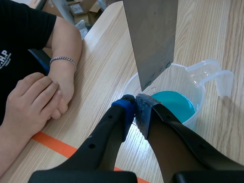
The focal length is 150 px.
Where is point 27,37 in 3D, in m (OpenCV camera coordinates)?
(-0.279, -0.167, 0.432)

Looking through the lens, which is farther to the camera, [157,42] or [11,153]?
[11,153]

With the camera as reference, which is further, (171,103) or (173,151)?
(171,103)

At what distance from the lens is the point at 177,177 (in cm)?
4.7

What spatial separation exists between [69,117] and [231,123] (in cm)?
28.4

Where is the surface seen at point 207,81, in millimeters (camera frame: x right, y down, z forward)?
(91, -14, 162)

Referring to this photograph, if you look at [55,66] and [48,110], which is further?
[55,66]

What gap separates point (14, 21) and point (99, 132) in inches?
18.94

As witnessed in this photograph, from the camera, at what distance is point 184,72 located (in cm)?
18.1

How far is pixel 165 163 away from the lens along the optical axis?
8.9 cm

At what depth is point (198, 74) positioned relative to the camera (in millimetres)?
172

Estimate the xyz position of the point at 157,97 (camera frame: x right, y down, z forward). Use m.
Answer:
(0.053, 0.005, 0.232)

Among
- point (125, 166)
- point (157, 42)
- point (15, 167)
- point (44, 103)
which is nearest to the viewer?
point (157, 42)

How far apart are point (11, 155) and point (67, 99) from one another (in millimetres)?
151

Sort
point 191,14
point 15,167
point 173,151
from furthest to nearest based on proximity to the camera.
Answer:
point 191,14, point 15,167, point 173,151

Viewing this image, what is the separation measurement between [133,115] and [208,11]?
0.37 metres

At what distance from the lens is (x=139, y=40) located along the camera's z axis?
9.5 centimetres

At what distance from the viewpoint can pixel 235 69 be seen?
0.24 metres

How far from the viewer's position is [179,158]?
74mm

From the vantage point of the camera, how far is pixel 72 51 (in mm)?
387

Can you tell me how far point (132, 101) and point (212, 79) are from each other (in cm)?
19.8

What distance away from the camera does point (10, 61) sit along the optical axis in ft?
1.37

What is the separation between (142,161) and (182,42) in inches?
10.05
